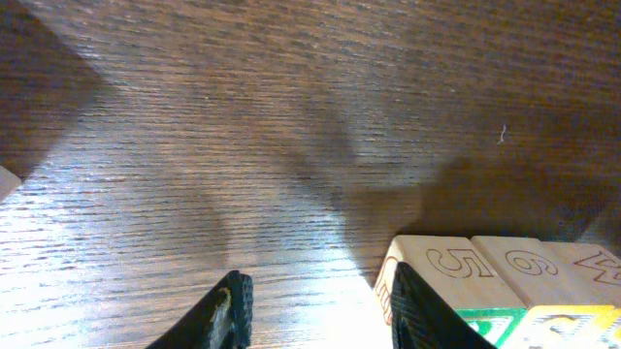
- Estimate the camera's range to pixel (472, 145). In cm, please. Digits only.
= 9.8
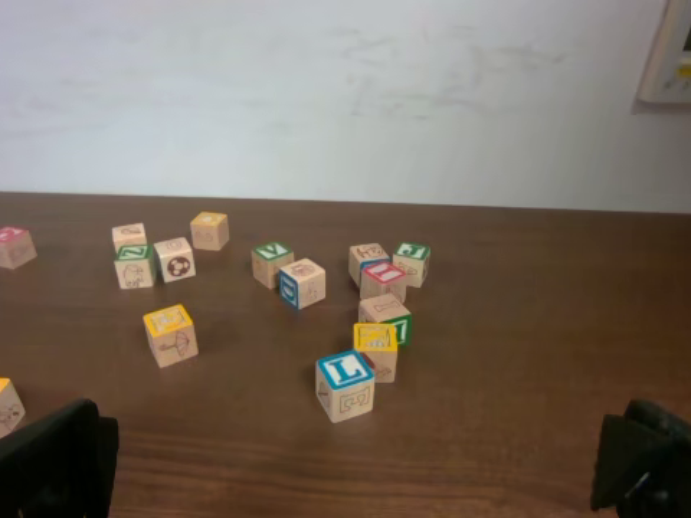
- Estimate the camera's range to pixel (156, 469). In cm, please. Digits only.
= 27.4
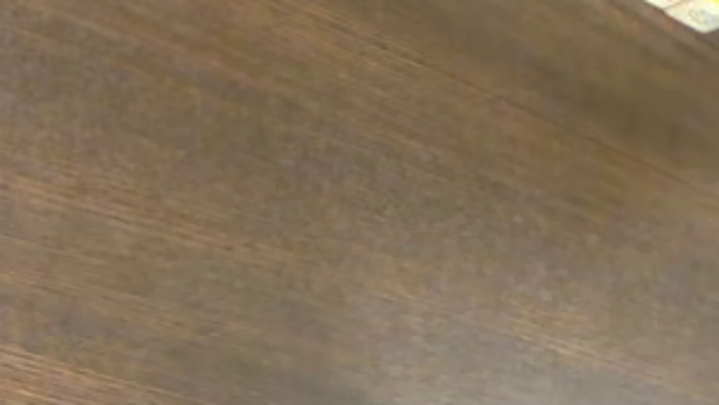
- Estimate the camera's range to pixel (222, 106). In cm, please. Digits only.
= 32.2
